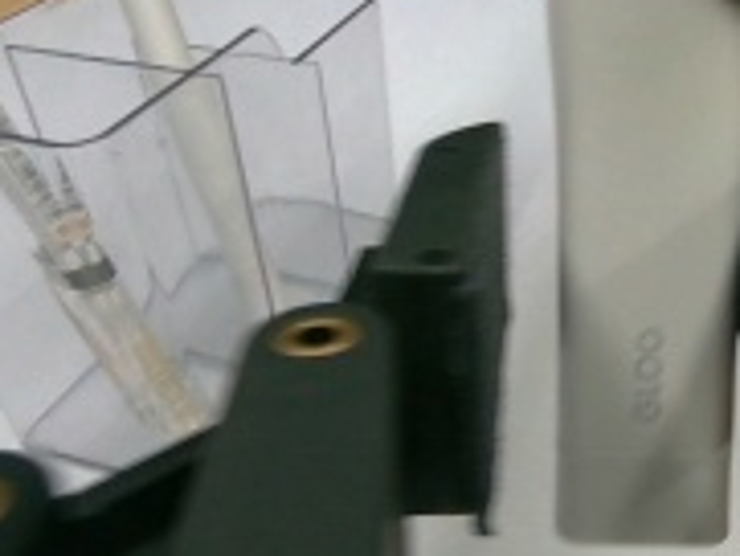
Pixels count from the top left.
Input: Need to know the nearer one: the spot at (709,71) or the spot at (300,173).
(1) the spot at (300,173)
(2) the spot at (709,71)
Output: (2)
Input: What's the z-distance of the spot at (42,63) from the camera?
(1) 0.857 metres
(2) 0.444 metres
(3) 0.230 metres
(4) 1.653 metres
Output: (3)
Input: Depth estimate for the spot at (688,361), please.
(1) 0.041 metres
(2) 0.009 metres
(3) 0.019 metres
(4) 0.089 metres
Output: (4)
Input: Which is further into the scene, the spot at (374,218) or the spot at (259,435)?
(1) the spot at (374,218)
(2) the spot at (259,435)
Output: (1)
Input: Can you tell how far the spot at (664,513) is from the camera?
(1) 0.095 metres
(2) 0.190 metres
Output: (1)
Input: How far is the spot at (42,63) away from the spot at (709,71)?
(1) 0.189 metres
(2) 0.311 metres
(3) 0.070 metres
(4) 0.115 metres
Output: (1)
